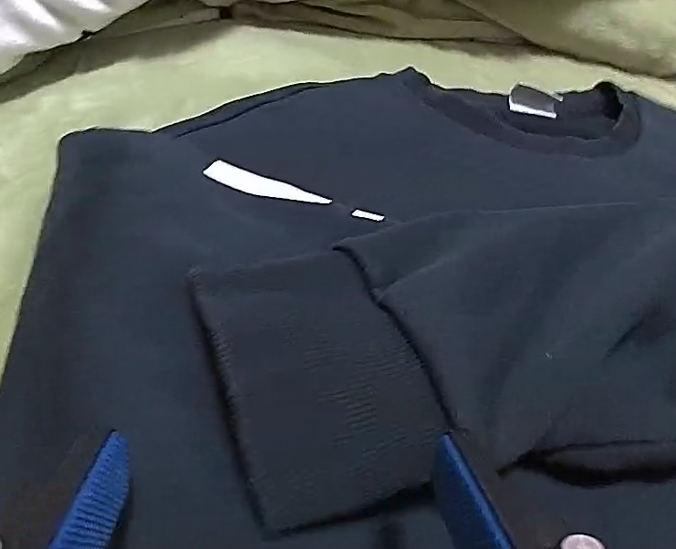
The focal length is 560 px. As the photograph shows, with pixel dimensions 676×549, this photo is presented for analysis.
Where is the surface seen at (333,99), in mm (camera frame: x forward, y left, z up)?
(316, 1, 101)

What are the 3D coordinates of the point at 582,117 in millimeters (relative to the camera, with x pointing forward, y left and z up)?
(344, -167, 106)

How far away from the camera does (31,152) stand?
0.960ft

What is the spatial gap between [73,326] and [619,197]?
0.270 meters

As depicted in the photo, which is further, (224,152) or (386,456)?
(224,152)

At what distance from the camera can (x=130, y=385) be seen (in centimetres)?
15.7

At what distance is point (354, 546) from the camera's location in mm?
141

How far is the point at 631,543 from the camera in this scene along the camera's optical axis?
145mm

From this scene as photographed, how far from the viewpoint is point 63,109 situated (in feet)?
1.080

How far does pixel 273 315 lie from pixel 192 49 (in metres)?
0.297

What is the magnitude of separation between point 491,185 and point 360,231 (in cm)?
8.3

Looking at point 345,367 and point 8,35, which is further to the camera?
point 8,35

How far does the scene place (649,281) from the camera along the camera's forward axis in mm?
191

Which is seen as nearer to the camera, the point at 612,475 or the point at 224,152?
the point at 612,475

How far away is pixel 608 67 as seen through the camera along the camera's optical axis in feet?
1.413

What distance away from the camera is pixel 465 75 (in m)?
0.388

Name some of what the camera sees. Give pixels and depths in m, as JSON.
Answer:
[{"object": "ribbed cuff", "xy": [316, 389], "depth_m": 0.166}]

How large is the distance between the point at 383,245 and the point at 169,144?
108mm
